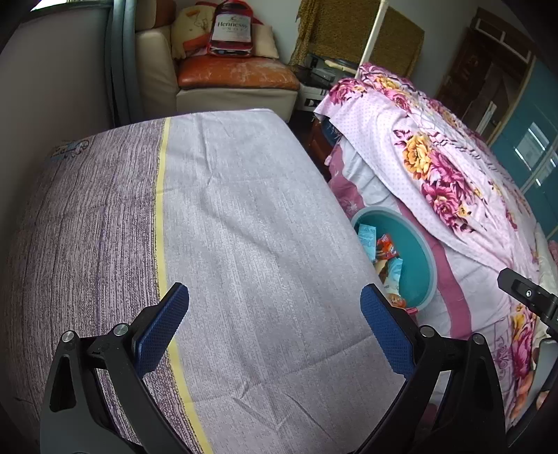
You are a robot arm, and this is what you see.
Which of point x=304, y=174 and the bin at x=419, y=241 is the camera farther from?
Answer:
The bin at x=419, y=241.
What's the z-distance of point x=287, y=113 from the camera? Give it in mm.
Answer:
Approximately 1118 mm.
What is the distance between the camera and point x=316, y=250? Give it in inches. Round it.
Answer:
Approximately 11 in.
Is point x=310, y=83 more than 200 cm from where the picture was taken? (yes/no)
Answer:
No.
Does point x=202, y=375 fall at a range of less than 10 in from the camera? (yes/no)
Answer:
Yes.
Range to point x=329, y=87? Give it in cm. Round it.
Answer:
Approximately 132 cm.
